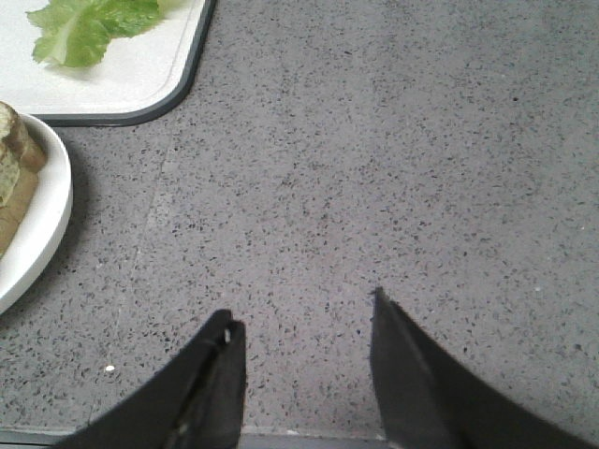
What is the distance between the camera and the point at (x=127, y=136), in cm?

32.3 cm, roughly.

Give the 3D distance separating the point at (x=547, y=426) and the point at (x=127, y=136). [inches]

The distance is about 12.3 in.

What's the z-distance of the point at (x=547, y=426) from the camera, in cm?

6.4 cm.

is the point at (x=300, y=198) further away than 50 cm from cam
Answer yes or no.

no

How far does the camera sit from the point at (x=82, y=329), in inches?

I'd estimate 9.6 in.

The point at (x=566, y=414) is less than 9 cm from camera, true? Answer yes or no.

no

